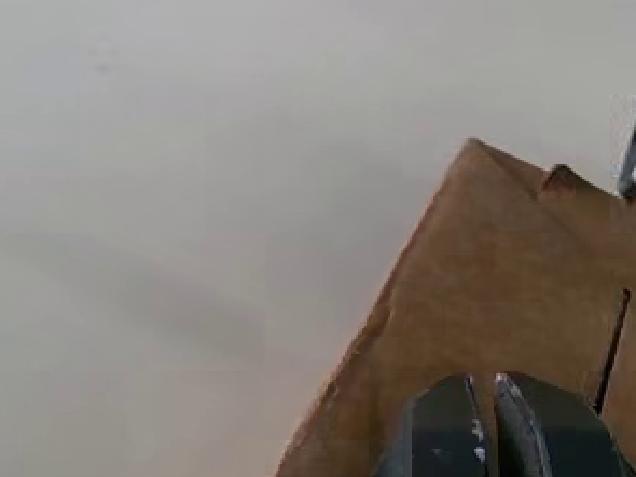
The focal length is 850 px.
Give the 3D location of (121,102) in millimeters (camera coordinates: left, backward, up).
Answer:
(50, -232, 35)

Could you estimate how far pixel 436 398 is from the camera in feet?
0.26

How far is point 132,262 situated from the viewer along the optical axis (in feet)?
0.61

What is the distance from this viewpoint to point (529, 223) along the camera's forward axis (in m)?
0.13

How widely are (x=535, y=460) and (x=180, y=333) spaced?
113 mm

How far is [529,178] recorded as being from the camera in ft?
0.46

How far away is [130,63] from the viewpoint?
0.25m

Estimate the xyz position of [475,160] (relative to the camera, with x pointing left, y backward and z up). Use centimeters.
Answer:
(-2.6, -13.8, 1.2)

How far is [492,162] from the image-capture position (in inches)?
5.47

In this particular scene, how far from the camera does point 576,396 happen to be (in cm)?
8.1

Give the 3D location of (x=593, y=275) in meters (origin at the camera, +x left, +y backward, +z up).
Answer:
(-0.042, -0.127, -0.005)

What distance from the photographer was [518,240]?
0.418ft

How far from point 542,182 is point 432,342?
4.2cm

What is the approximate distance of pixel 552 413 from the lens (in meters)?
0.07
